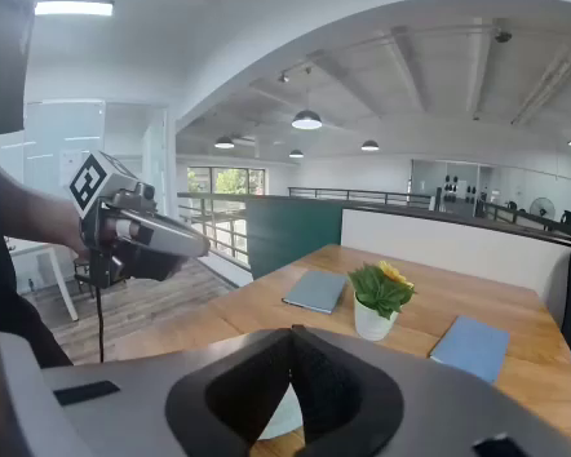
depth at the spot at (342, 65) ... 2.76 m
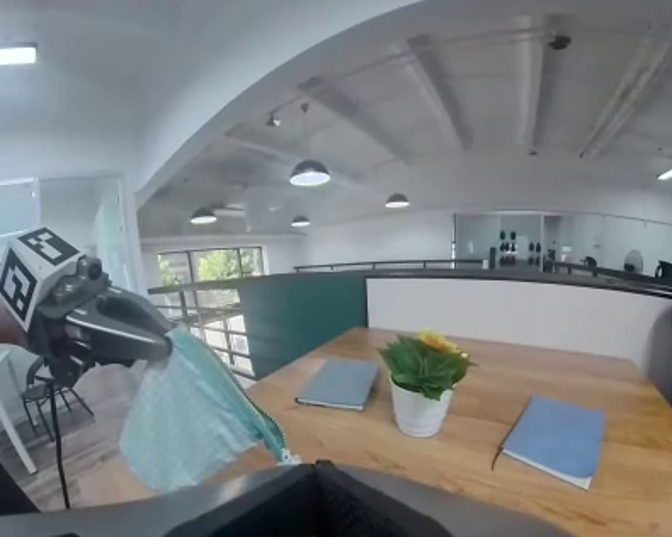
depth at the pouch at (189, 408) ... 0.19 m
